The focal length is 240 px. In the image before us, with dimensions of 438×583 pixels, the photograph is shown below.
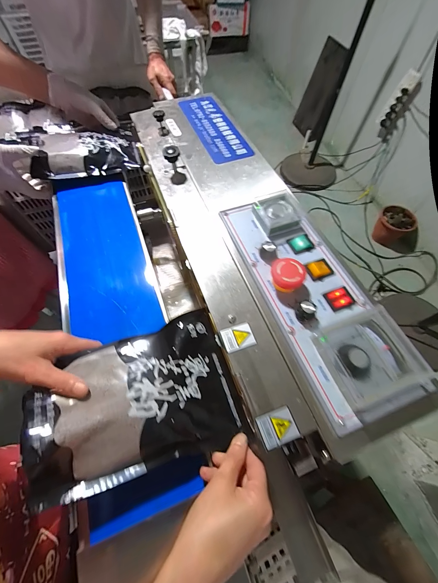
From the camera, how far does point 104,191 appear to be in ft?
1.79

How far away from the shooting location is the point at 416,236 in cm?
135.5

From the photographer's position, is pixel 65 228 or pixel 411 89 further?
pixel 411 89

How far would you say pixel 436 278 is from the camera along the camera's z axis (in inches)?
52.38

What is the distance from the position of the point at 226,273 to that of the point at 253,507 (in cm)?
23.4

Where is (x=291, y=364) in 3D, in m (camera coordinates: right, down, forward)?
(0.074, 0.075, 0.249)

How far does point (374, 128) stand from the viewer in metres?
1.41

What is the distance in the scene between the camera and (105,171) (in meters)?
0.52

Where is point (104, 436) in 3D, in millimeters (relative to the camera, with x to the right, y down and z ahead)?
(-118, 149, 250)

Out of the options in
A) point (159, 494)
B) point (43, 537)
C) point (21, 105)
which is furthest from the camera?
point (21, 105)

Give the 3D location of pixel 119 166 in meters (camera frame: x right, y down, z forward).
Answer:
(-0.218, -0.273, 0.533)

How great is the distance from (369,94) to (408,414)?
1962 millimetres

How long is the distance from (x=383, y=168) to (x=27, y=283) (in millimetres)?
1858

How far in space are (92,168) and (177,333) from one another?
0.42 m

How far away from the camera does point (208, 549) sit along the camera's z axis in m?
0.20

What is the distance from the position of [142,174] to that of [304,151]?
1496 millimetres

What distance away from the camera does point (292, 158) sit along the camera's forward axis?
1715 millimetres

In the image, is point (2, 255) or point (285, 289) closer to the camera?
point (285, 289)

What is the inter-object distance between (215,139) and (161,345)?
14.43 inches

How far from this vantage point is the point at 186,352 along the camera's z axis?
323mm

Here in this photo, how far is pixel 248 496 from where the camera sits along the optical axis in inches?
8.77

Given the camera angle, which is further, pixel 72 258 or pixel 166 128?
pixel 72 258

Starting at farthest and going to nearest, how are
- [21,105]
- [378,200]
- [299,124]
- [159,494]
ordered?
[299,124]
[378,200]
[21,105]
[159,494]
